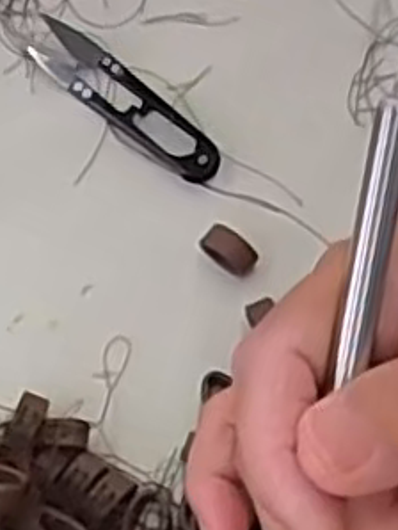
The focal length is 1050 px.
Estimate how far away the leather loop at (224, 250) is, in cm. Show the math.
Edges: (206, 231), (253, 269)
Actual size ≈ 2.2 cm
Size in pixels = √((253 - 206)² + (269 - 231)²) = 60 px
Depth = focal length × actual size / size in pixels = 1050 × 2.2 / 60 = 38.5 cm
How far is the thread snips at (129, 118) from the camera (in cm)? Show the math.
Edges: (34, 45), (211, 180)
Actual size ≈ 9.0 cm
Size in pixels = √((211 - 34)² + (180 - 45)²) = 223 px
Depth = focal length × actual size / size in pixels = 1050 × 9.0 / 223 = 42.4 cm
